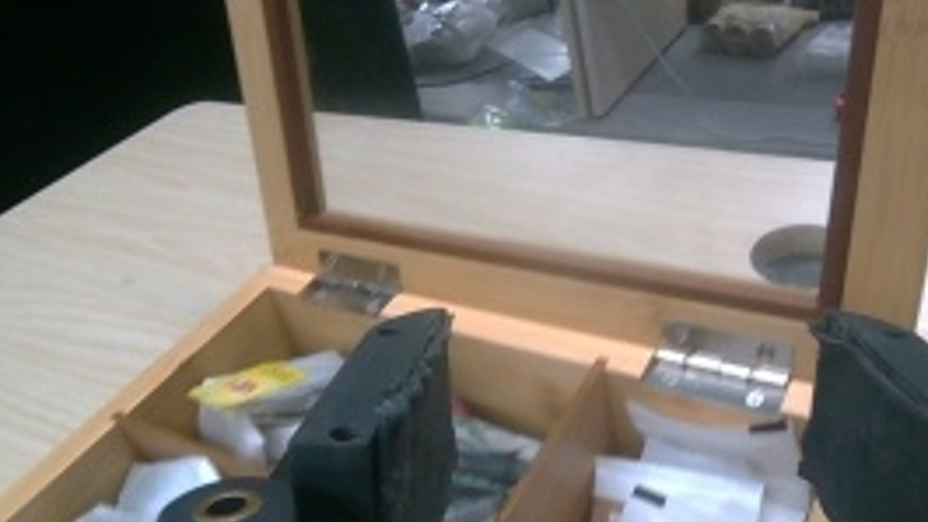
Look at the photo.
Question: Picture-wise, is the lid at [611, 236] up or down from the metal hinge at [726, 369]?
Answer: up

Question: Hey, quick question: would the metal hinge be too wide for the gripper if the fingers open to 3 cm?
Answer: no

